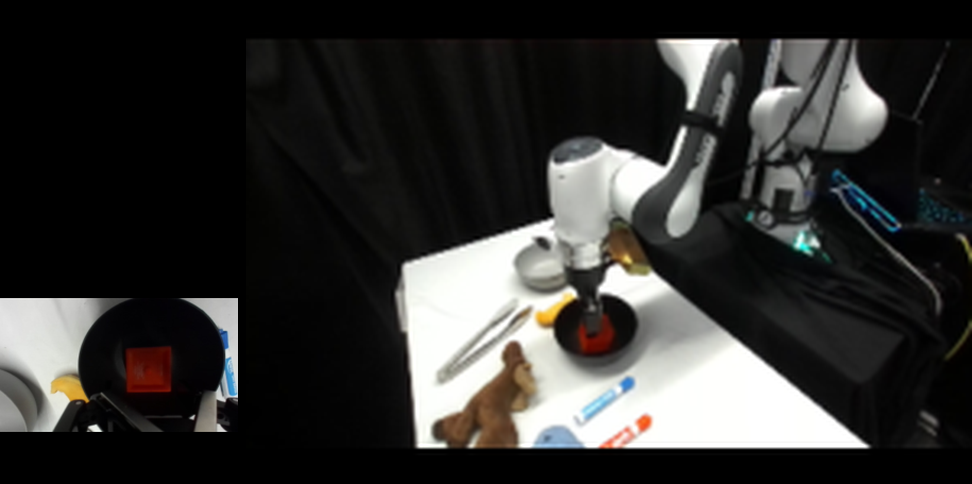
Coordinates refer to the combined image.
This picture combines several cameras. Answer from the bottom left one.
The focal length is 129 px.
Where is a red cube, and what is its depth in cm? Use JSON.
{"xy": [149, 369], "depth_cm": 16.5}
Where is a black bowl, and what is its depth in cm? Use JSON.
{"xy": [101, 352], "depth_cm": 18.3}
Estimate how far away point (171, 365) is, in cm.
20.3
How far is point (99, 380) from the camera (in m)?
0.185
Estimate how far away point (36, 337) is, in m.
0.207
